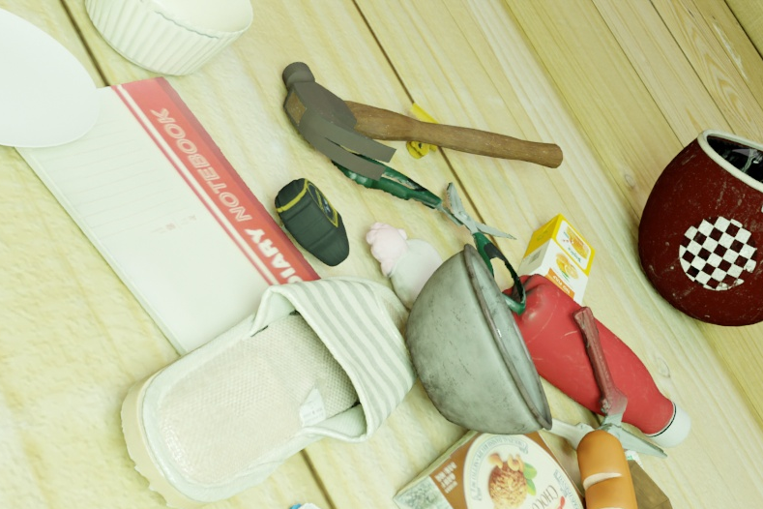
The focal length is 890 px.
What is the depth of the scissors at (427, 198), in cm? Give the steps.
Edges: (334, 164), (521, 314)
Physical size across the view ≈ 20.8 cm
Apparent size = √((521 − 334)² + (314 − 164)²) = 240 px
Distance from the camera = focal length × physical size ÷ apparent size = 890 × 20.8 ÷ 240 = 77.1 cm
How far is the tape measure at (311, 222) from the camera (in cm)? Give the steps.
Edges: (283, 186), (345, 260)
Physical size across the view ≈ 7.1 cm
Apparent size = √((345 − 283)² + (260 − 186)²) = 97 px
Distance from the camera = focal length × physical size ÷ apparent size = 890 × 7.1 ÷ 97 = 65.1 cm
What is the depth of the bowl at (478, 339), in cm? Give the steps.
Edges: (466, 243), (543, 429)
Physical size across the view ≈ 14.5 cm
Apparent size = √((543 − 466)² + (429 − 243)²) = 201 px
Distance from the camera = focal length × physical size ÷ apparent size = 890 × 14.5 ÷ 201 = 64.2 cm
